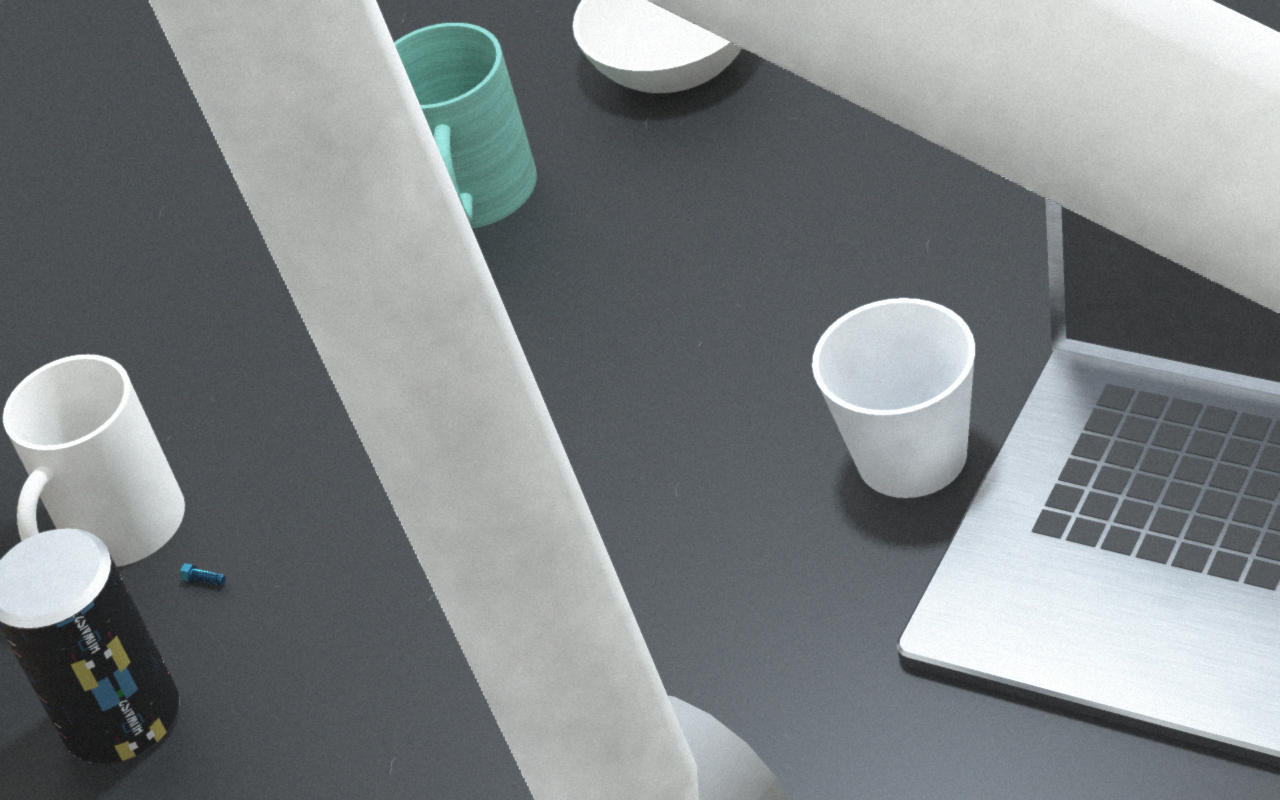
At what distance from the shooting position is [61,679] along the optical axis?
1417 millimetres

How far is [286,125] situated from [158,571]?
684mm

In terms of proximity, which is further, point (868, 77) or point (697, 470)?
point (697, 470)

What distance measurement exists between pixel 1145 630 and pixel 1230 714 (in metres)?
0.067

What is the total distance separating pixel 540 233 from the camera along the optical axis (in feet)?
5.592

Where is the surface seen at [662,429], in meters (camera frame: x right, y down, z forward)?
(0.013, 0.017, 1.567)

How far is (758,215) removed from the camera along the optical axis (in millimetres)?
1677

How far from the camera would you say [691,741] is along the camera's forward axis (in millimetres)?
1201

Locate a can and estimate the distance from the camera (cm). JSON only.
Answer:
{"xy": [85, 646], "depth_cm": 140.5}

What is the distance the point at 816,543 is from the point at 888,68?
731mm

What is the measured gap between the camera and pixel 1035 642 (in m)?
1.394

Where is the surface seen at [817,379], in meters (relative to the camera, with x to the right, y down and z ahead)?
(0.093, -0.011, 1.459)

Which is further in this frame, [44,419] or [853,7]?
[44,419]

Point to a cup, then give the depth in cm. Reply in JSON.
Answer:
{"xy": [897, 375], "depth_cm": 151.5}

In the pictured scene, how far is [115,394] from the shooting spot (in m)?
1.569

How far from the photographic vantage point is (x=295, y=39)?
90.8 centimetres

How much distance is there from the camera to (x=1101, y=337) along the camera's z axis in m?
1.513

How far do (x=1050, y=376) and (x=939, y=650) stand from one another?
19.7 cm

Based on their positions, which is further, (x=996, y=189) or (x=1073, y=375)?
(x=996, y=189)
